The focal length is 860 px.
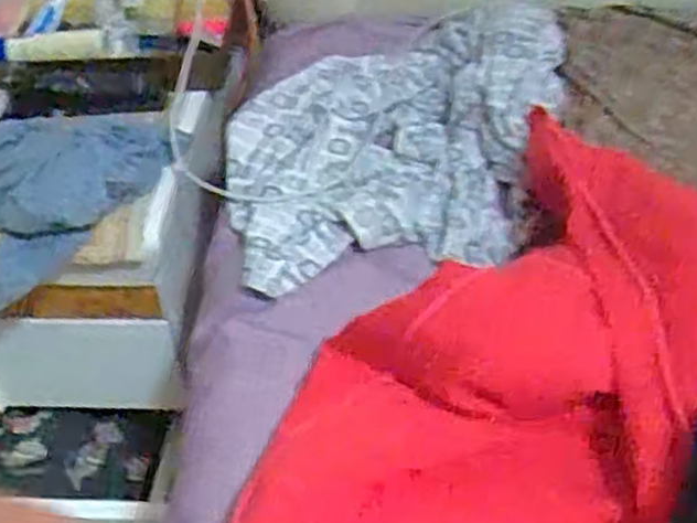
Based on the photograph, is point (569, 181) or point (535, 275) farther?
point (569, 181)

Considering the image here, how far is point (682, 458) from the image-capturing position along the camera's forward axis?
495 mm

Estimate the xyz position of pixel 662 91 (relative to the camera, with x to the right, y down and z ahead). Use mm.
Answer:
(272, -148, 747)

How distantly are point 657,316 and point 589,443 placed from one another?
3.42 inches

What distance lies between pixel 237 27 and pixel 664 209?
1.811ft

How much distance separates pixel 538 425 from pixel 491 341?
5.9cm

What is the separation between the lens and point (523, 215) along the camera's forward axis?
0.708 m

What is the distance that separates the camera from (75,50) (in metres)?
0.859

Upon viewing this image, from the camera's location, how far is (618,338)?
0.527 meters

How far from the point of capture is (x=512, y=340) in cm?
54.8

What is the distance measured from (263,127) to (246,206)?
77 mm

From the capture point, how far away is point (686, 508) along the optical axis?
481 mm

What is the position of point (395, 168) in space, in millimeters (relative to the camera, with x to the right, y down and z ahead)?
(41, -82, 754)

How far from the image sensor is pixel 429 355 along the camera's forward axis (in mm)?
558

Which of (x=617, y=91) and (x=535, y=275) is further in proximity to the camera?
(x=617, y=91)

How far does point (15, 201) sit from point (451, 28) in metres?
0.438

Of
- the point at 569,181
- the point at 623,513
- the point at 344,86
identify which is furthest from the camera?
the point at 344,86

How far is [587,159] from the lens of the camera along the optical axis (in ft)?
2.178

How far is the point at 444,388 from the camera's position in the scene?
55.4cm

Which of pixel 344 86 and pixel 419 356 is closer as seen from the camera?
pixel 419 356

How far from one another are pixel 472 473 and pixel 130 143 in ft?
1.390

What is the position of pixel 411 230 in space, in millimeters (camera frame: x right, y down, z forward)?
(53, -26, 713)

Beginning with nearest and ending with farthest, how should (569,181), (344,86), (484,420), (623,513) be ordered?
(623,513)
(484,420)
(569,181)
(344,86)
